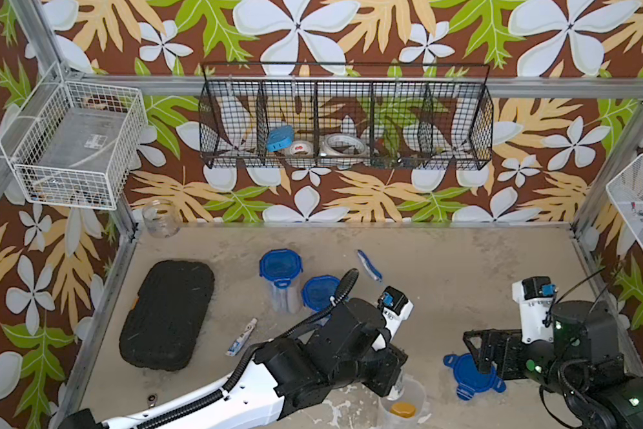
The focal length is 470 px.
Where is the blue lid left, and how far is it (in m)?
(280, 267), 0.978 m
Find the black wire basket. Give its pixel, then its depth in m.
(274, 116), 0.995 m
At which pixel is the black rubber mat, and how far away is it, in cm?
(166, 287), 103.3 cm
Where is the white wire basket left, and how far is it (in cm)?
(71, 141), 87.7 cm
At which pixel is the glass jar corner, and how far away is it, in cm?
(162, 218), 123.7 cm
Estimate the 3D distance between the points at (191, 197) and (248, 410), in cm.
82.8
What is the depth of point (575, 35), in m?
0.891
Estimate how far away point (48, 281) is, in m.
0.928
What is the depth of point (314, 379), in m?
0.551
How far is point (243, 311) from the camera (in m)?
1.074
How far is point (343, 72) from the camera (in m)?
0.949
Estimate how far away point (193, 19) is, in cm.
86.3
